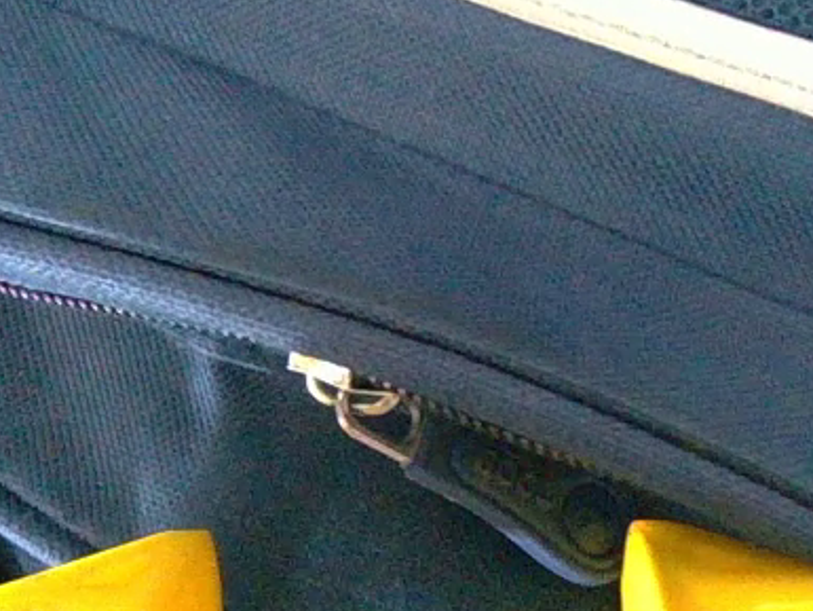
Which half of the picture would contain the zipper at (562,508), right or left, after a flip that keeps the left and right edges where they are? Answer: right
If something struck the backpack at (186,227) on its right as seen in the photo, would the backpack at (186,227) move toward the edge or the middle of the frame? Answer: the edge
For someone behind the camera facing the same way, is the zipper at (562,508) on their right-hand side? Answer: yes
